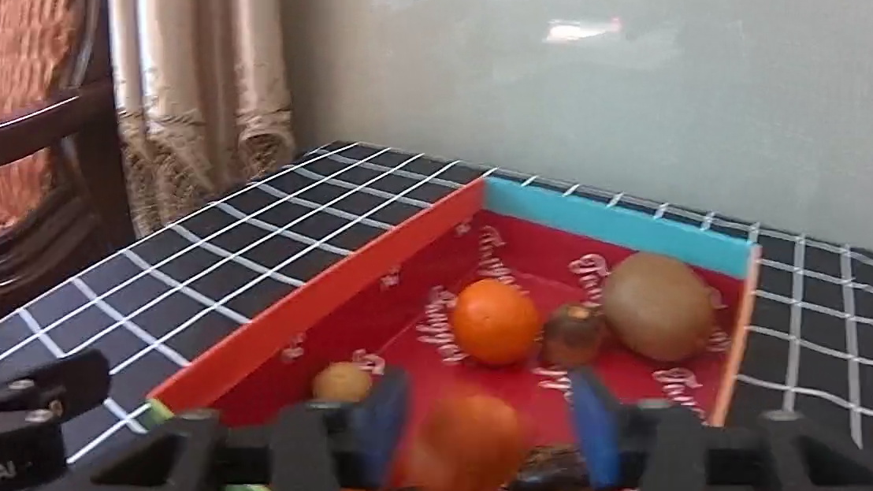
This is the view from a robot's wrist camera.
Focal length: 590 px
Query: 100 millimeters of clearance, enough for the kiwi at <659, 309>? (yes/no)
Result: Yes
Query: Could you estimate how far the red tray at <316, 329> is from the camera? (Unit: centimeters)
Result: Around 25.0 centimeters
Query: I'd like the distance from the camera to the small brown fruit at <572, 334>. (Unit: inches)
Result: Around 11.1 inches
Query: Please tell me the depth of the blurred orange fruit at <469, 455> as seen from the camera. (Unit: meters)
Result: Around 0.198 meters
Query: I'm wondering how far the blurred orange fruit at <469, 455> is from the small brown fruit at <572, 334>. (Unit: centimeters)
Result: Around 10.0 centimeters
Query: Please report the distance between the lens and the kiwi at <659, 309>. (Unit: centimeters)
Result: Around 27.6 centimeters
